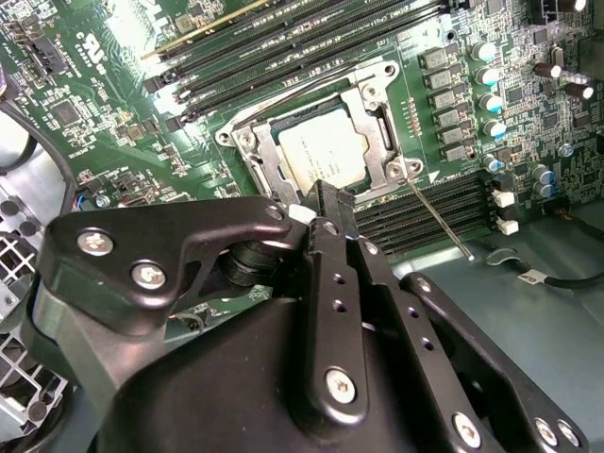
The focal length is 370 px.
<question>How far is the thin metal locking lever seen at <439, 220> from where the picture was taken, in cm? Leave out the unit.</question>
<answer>22.1</answer>
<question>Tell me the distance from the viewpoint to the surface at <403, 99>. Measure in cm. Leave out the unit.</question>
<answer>19.6</answer>
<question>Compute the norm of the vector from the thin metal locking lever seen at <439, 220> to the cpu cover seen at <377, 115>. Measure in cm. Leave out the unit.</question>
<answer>7.3</answer>
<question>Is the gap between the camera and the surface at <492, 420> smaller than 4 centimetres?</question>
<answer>No</answer>
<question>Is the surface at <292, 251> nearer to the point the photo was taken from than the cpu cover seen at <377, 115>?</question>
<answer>Yes</answer>
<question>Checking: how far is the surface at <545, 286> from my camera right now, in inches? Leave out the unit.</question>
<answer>7.7</answer>
